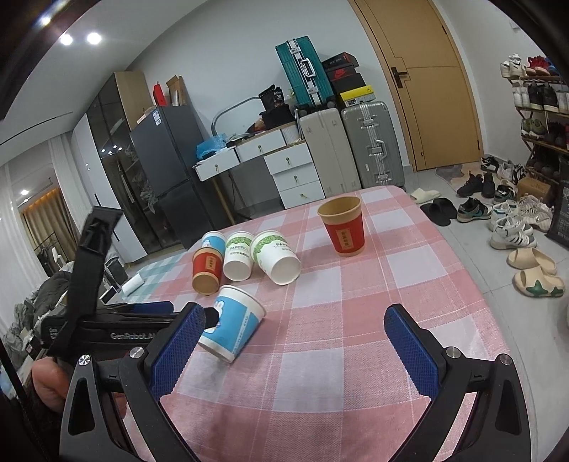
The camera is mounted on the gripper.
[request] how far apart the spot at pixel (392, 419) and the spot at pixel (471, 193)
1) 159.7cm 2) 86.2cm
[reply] 1
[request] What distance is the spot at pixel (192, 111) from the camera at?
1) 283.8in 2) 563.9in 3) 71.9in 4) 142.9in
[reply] 3
